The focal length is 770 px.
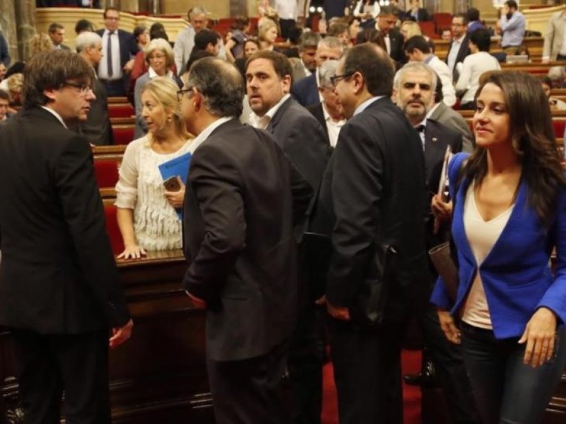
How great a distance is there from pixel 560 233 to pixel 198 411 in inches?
74.5

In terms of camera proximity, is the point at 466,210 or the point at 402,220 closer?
the point at 466,210

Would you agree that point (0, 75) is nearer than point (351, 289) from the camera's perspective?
No

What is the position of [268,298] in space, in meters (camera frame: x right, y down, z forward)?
(-0.04, 0.26, 2.34)

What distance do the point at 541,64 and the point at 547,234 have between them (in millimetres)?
10162

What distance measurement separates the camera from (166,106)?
316cm

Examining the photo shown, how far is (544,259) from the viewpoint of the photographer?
204 centimetres

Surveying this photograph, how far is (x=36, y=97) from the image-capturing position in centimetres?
241

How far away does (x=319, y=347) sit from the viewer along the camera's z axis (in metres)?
3.27

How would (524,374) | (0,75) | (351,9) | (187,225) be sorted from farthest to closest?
(351,9) > (0,75) > (187,225) > (524,374)

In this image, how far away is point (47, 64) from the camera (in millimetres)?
2397

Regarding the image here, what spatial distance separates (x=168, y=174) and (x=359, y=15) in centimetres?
1085

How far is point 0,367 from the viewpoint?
2.92 meters

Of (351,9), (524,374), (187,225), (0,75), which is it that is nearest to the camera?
(524,374)

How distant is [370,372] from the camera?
260cm

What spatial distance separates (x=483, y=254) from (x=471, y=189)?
20cm

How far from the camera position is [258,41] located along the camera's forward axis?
7.80 m

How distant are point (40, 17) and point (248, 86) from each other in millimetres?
12555

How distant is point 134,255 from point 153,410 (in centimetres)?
67

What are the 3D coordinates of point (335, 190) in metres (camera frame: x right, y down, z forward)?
(0.17, -0.07, 2.50)

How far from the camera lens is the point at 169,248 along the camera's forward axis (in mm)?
3258

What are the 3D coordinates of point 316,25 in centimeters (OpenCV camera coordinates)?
(67, -370, 1529)

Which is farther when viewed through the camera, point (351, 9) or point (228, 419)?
point (351, 9)
